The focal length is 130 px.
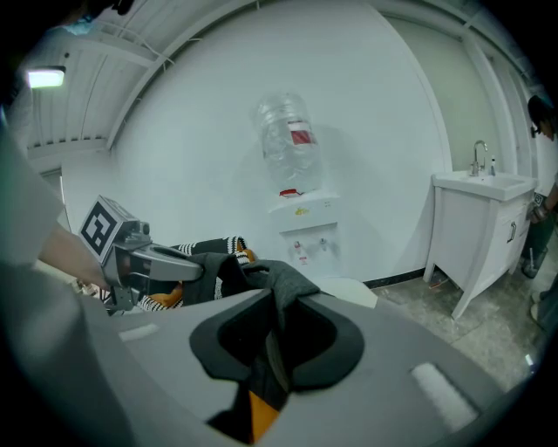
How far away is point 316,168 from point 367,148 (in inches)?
16.14

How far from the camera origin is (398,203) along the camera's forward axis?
0.647 meters

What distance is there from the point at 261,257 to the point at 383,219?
0.913m

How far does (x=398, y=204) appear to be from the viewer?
65.0 cm

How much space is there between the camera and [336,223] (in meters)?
0.487

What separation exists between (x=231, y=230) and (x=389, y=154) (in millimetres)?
1198

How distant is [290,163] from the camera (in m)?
0.493

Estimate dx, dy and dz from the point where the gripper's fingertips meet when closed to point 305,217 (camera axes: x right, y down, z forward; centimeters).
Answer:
(11.0, -7.7, 39.7)

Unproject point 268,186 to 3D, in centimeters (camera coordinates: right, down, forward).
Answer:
(-7.0, -24.2, 82.8)

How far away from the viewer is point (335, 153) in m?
0.666

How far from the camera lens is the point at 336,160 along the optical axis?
2.223ft

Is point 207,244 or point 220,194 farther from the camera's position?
point 207,244

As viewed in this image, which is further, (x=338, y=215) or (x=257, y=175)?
(x=257, y=175)

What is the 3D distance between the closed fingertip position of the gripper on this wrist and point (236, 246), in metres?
0.920

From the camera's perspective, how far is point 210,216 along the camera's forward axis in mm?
1032

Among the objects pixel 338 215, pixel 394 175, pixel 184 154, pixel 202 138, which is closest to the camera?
pixel 338 215

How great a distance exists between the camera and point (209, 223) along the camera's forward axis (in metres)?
1.058

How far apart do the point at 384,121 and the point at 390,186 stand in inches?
15.22

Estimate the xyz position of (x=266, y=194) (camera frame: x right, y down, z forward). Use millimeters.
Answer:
(-83, -195, 849)

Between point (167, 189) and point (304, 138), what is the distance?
1386 millimetres

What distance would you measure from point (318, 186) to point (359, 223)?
17.04 inches

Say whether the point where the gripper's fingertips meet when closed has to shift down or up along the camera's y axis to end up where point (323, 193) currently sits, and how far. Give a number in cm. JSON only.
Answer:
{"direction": "up", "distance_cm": 18.0}

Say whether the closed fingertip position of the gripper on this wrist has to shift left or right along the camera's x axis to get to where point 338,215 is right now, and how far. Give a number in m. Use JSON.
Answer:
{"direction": "right", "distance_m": 0.233}

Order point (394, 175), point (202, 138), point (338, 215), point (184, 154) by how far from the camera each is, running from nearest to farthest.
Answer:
point (338, 215) < point (394, 175) < point (202, 138) < point (184, 154)

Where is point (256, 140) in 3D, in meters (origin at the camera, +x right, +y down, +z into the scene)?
(-0.141, -0.526, 0.749)

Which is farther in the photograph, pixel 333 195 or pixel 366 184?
pixel 366 184

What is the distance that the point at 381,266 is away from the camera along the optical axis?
80.3 cm
